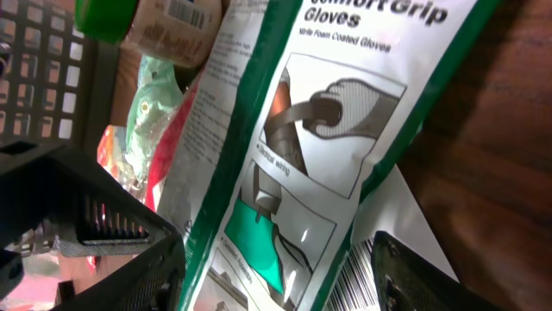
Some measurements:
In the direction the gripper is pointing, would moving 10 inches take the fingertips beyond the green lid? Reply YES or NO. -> YES
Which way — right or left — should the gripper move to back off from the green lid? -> Right
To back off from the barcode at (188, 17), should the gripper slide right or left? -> Right
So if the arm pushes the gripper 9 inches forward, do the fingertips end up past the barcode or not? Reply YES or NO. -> YES
